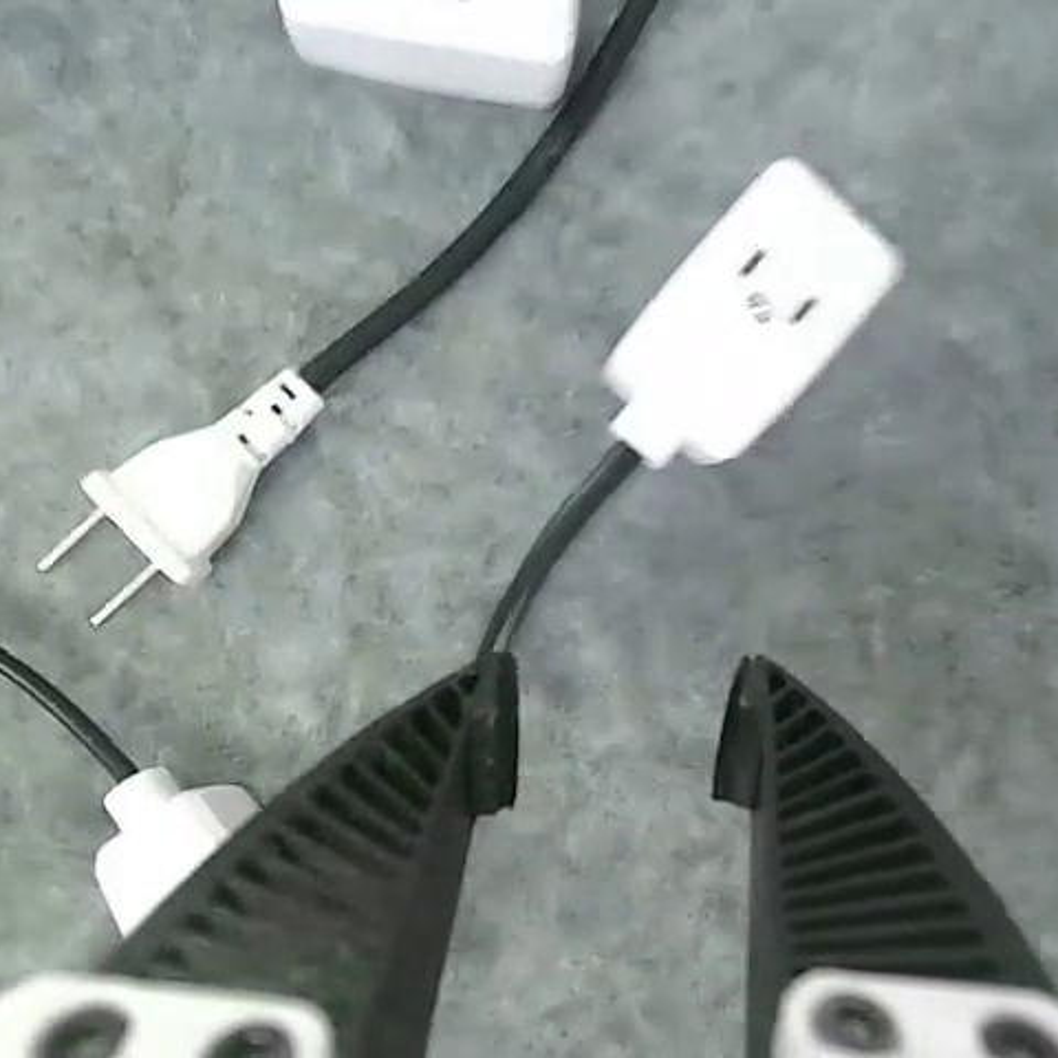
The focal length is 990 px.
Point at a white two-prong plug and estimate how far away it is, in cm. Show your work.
Location: (177, 497)
Edge pixels: (156, 441), (215, 550)
Span in pixels = sqrt((215 - 156)^2 + (550 - 441)^2) = 124 px
True span ≈ 2.0 cm
Depth = focal length * true span / span in pixels = 990 * 2.0 / 124 = 16.0 cm
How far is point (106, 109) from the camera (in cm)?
17.9
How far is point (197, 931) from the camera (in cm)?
8.2
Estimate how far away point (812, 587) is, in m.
0.19
